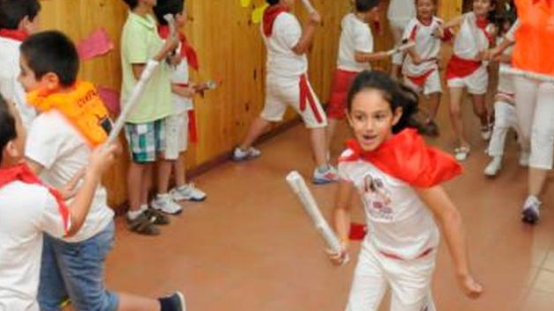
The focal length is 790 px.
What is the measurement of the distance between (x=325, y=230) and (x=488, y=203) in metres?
2.75

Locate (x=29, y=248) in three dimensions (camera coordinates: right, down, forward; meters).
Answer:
(-0.66, 0.25, 2.09)

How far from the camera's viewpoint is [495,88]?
306 inches

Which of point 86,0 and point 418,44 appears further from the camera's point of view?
point 418,44

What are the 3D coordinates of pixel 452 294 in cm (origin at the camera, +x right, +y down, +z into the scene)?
(81, 64, 364)

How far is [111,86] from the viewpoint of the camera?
14.2ft

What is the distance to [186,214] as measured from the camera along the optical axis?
15.0 feet

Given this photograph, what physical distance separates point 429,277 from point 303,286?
116 cm

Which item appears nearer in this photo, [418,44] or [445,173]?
[445,173]

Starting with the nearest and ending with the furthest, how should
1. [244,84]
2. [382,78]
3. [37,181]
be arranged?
[37,181] < [382,78] < [244,84]

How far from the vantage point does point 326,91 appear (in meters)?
6.77

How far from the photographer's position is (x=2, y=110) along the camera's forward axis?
6.51 feet

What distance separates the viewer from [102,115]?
269cm

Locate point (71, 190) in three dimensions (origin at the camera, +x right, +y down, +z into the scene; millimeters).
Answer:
(-655, 111, 2525)

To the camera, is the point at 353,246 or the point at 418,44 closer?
the point at 353,246

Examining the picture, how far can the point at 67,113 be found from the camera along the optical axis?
2554 mm

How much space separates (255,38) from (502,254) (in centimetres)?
239

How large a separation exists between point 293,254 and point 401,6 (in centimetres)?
336

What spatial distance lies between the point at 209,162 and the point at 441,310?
227 centimetres

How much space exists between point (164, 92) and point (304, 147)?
5.92ft

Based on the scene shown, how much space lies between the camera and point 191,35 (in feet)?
15.9

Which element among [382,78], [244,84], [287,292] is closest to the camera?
[382,78]

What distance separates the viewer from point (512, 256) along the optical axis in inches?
159
